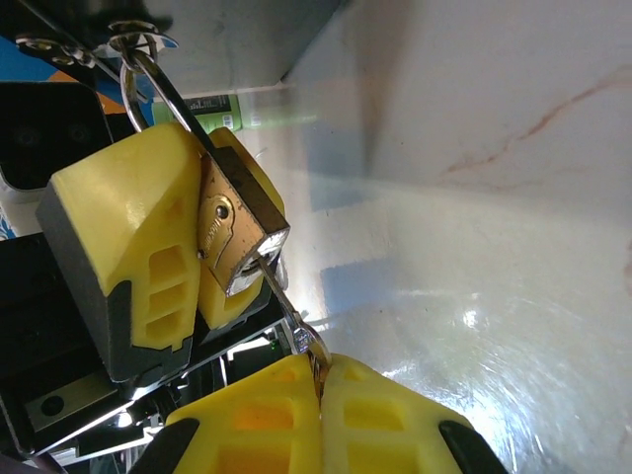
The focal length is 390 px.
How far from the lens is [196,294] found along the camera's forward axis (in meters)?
0.11

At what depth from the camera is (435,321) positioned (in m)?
0.09

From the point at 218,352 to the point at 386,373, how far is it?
63mm

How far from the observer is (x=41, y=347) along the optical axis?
125 millimetres

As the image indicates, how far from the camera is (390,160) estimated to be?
0.10m

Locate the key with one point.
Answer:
(284, 296)

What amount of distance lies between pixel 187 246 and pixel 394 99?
6.3cm

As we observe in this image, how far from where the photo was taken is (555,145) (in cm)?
5.0

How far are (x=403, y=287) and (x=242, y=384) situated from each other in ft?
0.17

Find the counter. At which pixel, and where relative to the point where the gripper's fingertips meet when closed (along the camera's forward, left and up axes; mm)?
[513,246], offset (-32, -30, 32)

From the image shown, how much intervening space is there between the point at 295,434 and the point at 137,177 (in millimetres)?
68

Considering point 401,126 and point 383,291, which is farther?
point 383,291

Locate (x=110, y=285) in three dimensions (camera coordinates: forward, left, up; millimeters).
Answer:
(90, 48, -11)

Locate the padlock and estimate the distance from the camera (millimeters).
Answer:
(242,222), 89 millimeters

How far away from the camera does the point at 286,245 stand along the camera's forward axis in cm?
31.8

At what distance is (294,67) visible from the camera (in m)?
0.18

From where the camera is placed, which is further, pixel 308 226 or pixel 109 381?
pixel 308 226

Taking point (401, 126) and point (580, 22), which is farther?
point (401, 126)

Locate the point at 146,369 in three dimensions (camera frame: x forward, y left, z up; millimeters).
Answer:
(116, 50, -40)

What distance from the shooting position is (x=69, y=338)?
0.425 ft
